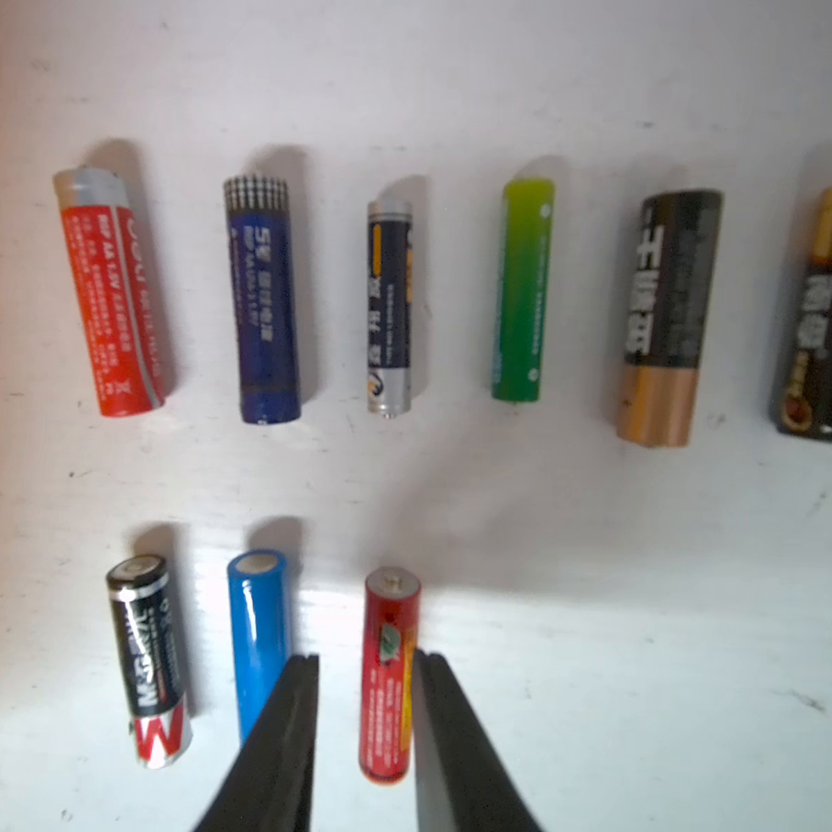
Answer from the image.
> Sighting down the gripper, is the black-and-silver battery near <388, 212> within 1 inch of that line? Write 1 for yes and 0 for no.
0
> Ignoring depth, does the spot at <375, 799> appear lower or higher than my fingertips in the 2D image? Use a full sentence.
In the 2D image, the spot at <375, 799> appears lower than the fingertips.
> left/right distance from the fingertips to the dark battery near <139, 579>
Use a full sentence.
Taken left-right from the claw, the dark battery near <139, 579> is located 2 inches to the left.
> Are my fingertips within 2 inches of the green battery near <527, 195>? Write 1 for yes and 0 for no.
0
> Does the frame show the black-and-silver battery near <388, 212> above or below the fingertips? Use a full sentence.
In the frame, the black-and-silver battery near <388, 212> is above the fingertips.
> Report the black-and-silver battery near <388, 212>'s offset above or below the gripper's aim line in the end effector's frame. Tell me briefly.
Go 3 inches up.
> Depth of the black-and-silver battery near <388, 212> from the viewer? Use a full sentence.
The camera depth at the black-and-silver battery near <388, 212> is 4 inches.
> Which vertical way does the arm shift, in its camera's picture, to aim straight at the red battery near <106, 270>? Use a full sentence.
From the wrist cam's viewpoint, getting the tool on the red battery near <106, 270> means going up.
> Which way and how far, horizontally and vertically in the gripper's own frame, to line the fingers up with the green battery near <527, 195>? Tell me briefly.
Move 1 inch to the right and 3 inches up.
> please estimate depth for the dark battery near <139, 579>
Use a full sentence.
Relative to the camera, the dark battery near <139, 579> sits at a depth of 4 inches.
